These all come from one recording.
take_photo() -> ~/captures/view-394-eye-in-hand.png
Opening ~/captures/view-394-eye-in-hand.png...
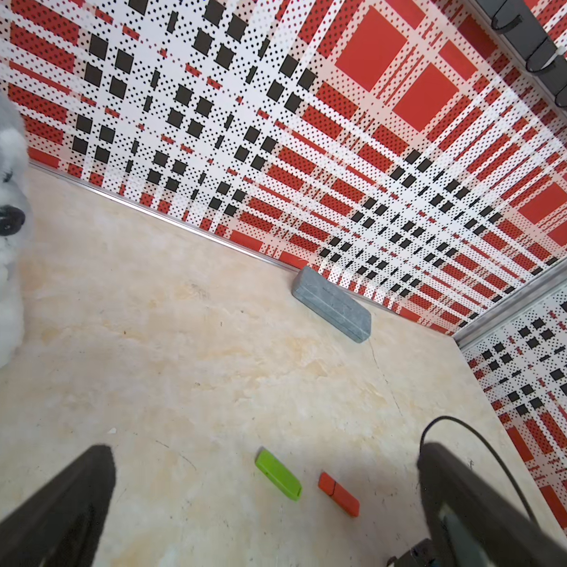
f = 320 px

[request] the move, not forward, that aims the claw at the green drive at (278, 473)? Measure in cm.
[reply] Right by 1.5 cm; down by 24.5 cm
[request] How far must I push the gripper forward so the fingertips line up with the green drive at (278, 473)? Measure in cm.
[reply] About 15.9 cm
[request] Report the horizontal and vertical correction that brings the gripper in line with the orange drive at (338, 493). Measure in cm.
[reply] Right by 8.7 cm; down by 28.8 cm
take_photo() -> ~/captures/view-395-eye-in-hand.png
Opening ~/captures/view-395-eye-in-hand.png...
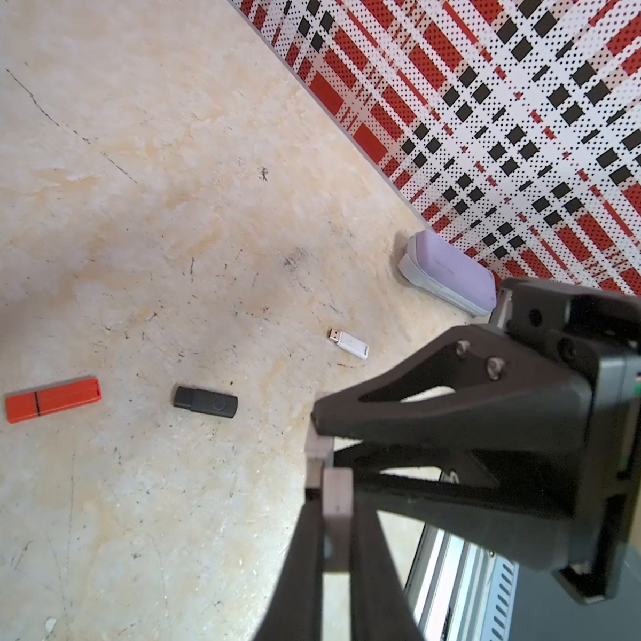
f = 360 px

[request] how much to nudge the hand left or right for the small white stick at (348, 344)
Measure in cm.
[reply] Right by 1.6 cm
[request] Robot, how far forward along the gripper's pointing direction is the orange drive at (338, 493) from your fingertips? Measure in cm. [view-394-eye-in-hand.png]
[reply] About 16.5 cm
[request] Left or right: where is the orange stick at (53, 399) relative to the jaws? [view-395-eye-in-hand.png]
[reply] Left
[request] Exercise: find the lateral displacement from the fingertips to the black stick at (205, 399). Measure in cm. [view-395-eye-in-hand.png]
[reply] Left by 11.5 cm
